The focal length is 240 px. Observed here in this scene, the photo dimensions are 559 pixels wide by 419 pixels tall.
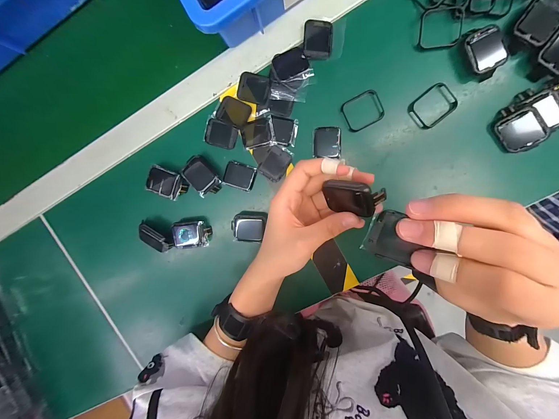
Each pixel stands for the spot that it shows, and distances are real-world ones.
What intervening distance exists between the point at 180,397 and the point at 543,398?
1.134ft

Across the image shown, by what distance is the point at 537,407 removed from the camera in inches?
8.41

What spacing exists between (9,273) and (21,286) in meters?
0.029

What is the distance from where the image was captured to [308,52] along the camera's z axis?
0.909 feet

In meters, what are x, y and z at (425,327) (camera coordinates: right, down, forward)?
(0.218, 0.175, 0.358)

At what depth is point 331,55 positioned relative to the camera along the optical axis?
0.278m

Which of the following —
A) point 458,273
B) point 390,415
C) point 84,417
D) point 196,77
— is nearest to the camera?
point 458,273

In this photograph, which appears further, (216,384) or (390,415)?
(216,384)

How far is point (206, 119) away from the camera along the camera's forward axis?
11.84 inches

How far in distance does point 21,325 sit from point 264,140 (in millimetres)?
504

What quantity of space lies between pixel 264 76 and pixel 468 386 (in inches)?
15.43

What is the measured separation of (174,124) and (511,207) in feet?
1.082

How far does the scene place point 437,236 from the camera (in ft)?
0.432

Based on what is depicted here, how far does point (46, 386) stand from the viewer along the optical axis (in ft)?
1.377

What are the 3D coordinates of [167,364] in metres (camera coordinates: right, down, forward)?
(-0.139, 0.192, 0.298)

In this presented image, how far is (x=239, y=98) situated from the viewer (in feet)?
0.966

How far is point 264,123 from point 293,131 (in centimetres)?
3.7

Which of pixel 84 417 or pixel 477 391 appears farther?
pixel 84 417

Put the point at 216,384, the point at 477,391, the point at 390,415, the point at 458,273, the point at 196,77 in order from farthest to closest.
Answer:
1. the point at 196,77
2. the point at 216,384
3. the point at 477,391
4. the point at 390,415
5. the point at 458,273

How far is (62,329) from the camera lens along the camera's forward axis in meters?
0.421

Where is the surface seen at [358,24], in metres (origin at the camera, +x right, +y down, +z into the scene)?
(0.089, -0.209, 0.269)

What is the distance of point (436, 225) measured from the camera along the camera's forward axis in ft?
0.439

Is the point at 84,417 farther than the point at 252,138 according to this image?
Yes
